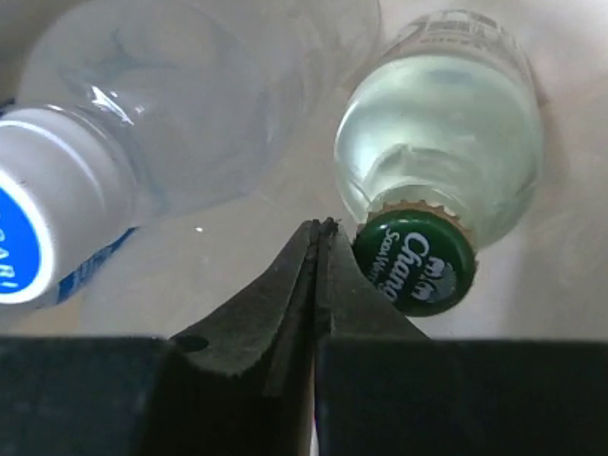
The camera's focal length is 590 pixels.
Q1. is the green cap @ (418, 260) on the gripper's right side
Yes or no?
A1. yes

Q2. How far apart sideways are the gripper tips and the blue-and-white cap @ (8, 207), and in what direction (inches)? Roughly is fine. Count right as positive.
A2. -2

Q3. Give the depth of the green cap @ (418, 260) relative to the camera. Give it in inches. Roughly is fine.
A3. 5

